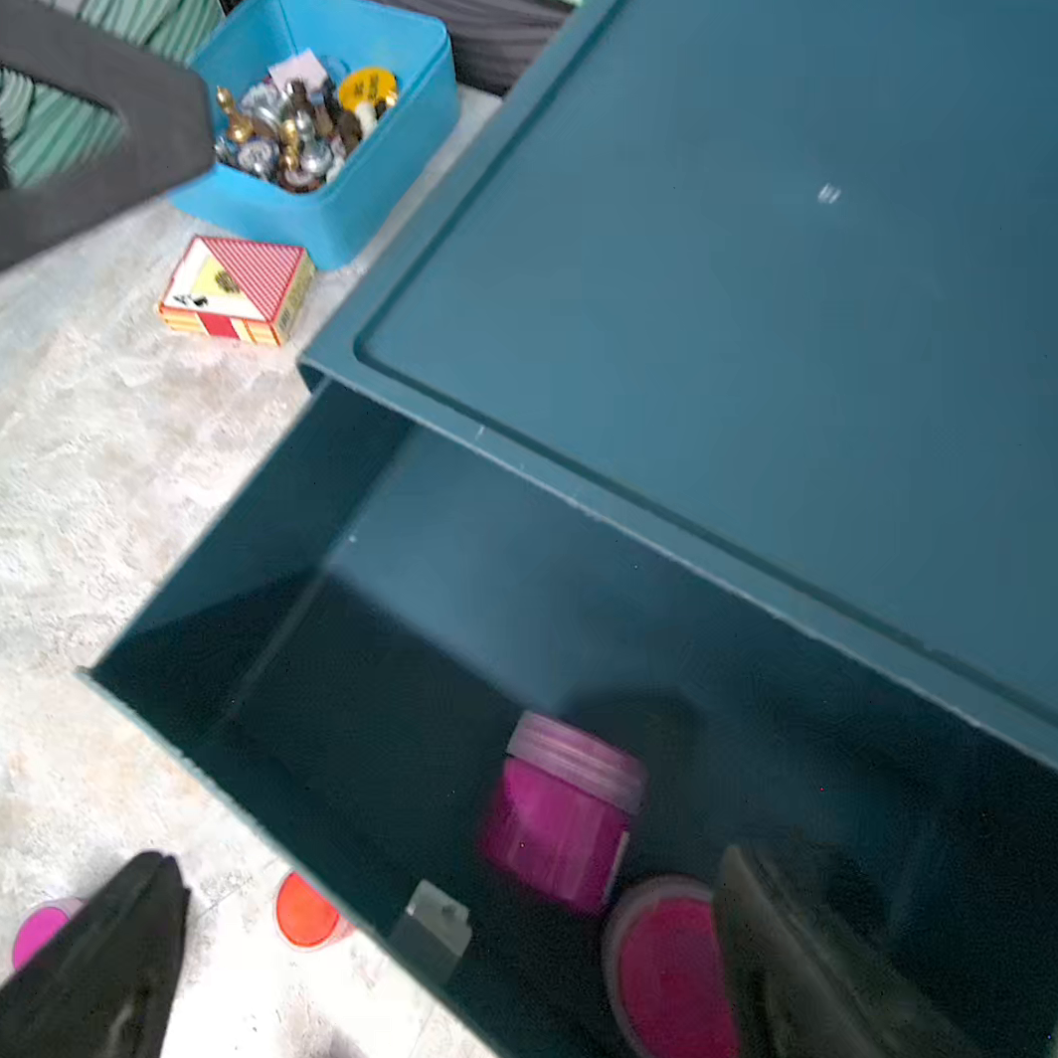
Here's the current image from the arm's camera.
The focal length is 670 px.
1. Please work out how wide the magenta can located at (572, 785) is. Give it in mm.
34 millimetres
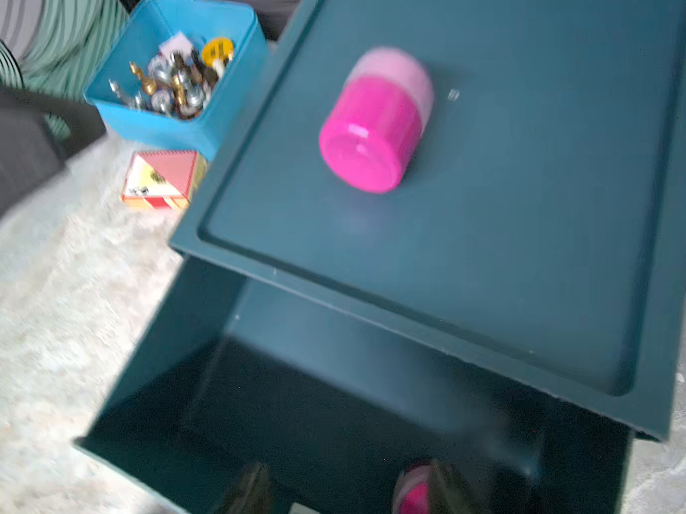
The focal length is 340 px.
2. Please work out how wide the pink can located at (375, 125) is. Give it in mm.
34 millimetres
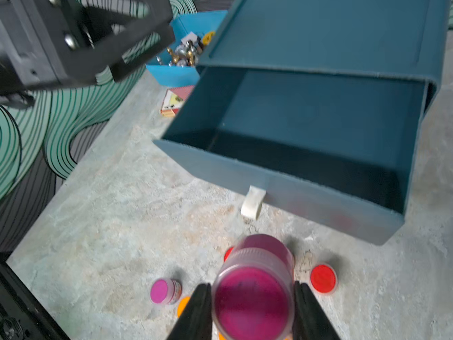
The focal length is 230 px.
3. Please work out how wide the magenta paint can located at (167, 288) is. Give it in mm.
44 millimetres
